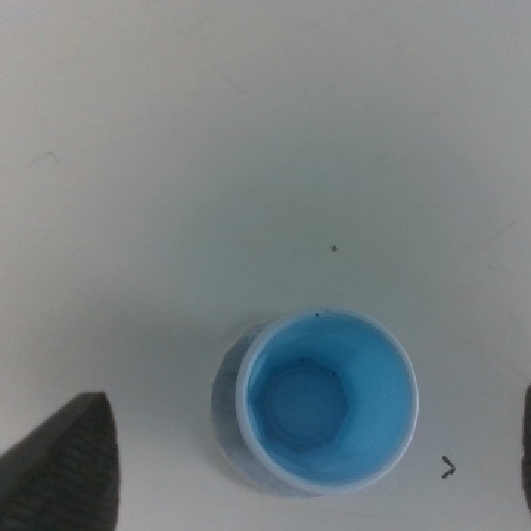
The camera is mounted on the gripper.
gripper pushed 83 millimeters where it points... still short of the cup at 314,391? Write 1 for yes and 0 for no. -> 1
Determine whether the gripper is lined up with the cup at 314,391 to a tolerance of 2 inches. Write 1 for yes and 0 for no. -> 0
